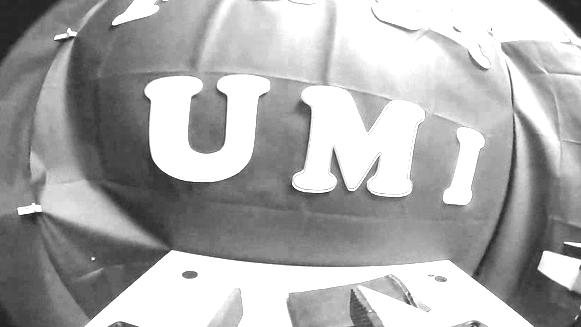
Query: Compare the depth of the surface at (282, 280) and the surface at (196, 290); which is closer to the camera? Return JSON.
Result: {"estimate": "surface at (196, 290)"}
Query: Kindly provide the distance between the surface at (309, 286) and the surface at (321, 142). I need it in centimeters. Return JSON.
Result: {"estimate_cm": 48.1}
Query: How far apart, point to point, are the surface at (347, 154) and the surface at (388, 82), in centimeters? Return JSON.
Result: {"estimate_cm": 27.6}
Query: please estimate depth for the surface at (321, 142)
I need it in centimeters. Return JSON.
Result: {"estimate_cm": 58.2}
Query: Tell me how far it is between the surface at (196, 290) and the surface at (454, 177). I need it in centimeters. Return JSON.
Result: {"estimate_cm": 91.7}
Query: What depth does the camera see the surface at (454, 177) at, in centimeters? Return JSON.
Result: {"estimate_cm": 61.6}
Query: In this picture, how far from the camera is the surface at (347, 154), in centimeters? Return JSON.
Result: {"estimate_cm": 58.7}
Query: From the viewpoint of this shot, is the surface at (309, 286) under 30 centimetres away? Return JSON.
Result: {"estimate": false}
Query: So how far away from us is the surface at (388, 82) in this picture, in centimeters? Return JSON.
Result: {"estimate_cm": 57.2}
